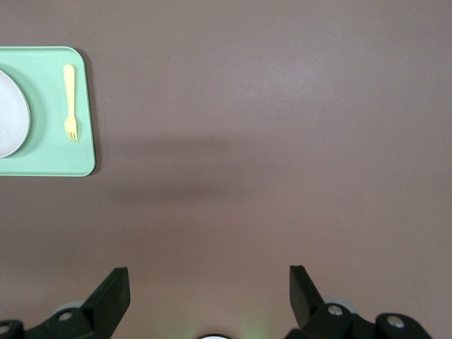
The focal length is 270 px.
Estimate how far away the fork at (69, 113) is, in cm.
54.7
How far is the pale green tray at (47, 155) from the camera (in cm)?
56.3
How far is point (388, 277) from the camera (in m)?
0.625
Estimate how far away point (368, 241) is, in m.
0.607
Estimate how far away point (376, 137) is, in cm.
55.4
